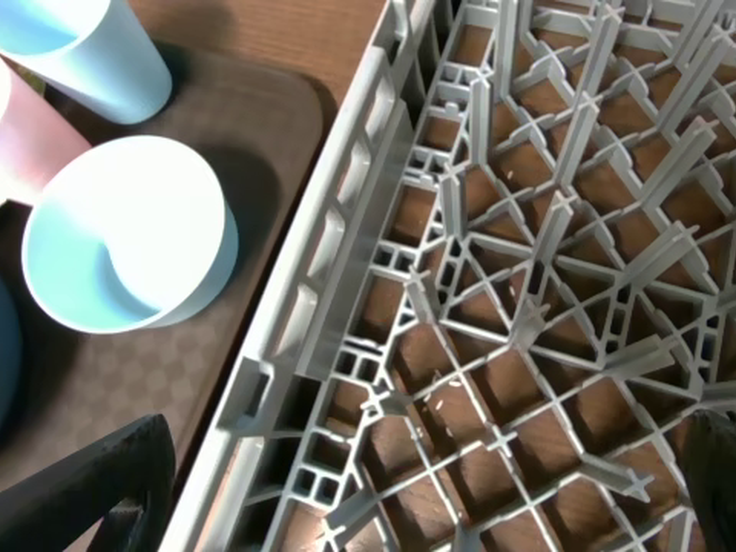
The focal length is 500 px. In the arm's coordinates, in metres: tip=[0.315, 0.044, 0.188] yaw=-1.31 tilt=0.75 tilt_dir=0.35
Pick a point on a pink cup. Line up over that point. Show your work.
Pink cup: pixel (14, 143)
Where the gripper would land: (458, 445)
Gap right in the image ≈ -0.246 m
Gap up in the image ≈ 0.158 m
Image right, in the arm's axes = (cos(yaw), sin(yaw)) = (cos(-1.31), sin(-1.31)) = (0.258, -0.966)
Image up, in the arm's axes = (-sin(yaw), cos(yaw)) = (0.966, 0.258)
Move = gap right × image right + gap up × image up = -0.246 × (0.258, -0.966) + 0.158 × (0.966, 0.258) = (0.089, 0.278) m
Target = tip + move = (0.315, 0.044) + (0.089, 0.278) = (0.404, 0.322) m
Distance to move = √(0.089² + 0.278²) = 0.292 m
Lined up already (within 0.02 m)? 0.292 ≥ 0.02, so no
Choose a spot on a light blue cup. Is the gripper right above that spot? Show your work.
Light blue cup: pixel (131, 236)
Where the gripper would land: (458, 445)
Gap right in the image ≈ -0.216 m
Gap up in the image ≈ 0.128 m
Image right, in the arm's axes = (cos(yaw), sin(yaw)) = (cos(-1.31), sin(-1.31)) = (0.258, -0.966)
Image up, in the arm's axes = (-sin(yaw), cos(yaw)) = (0.966, 0.258)
Move = gap right × image right + gap up × image up = -0.216 × (0.258, -0.966) + 0.128 × (0.966, 0.258) = (0.068, 0.242) m
Target = tip + move = (0.315, 0.044) + (0.068, 0.242) = (0.383, 0.286) m
Distance to move = √(0.068² + 0.242²) = 0.251 m
Lined up (within 0.02 m)? 0.251 ≥ 0.02, so no
